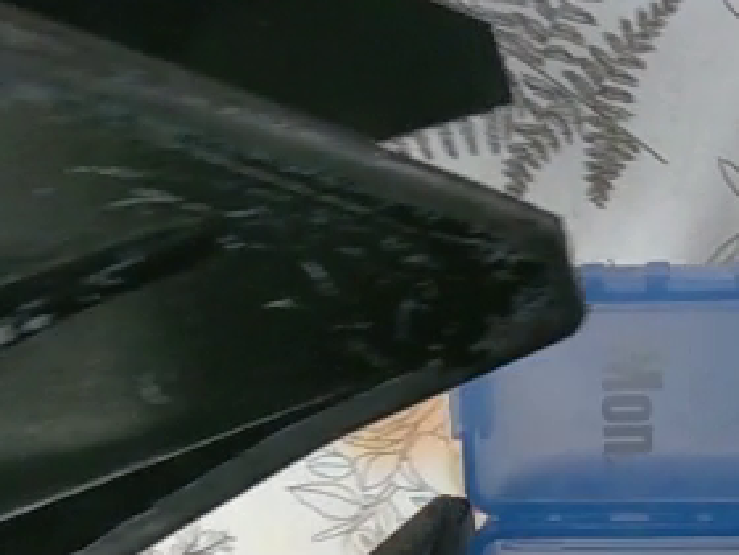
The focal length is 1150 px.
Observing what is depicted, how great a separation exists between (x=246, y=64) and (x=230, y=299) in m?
0.063

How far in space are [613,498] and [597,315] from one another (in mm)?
21

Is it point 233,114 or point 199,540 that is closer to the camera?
point 233,114

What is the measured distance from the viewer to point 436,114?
0.566 ft

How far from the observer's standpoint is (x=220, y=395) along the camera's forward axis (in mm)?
107

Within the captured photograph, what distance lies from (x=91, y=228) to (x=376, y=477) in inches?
6.55

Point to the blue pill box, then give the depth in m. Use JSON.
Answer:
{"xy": [629, 524], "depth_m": 0.127}

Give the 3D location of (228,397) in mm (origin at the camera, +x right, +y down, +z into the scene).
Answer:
(-12, 11, 107)

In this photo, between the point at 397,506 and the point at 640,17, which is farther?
the point at 397,506

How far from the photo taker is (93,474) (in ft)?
0.348

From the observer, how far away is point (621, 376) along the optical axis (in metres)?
0.124

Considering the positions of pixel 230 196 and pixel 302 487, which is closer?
pixel 230 196

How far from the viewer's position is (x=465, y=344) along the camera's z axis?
0.110 m

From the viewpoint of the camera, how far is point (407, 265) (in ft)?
0.346

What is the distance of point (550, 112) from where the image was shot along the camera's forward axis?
0.237 meters

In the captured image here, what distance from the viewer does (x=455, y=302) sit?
108 mm

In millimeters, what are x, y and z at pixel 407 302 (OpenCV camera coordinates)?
(4, 2, 107)

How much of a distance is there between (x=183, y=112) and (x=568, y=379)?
5.2cm
